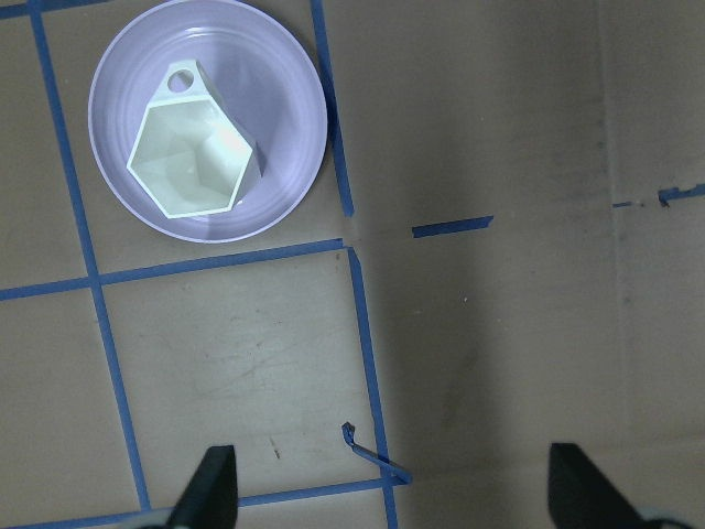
Could you estimate how far the handle at pixel (182, 78) is from the camera? Give it in mm. 365 mm.
Say whether the surface at (260, 321) is located less than 210 mm from the camera that shot this. Yes or no? No.
What depth does the camera see the surface at (96, 128) at? Give it in mm. It's about 429 mm away.
camera to the surface at (545, 196) distance pls
Give it in mm. Somewhere near 458 mm.
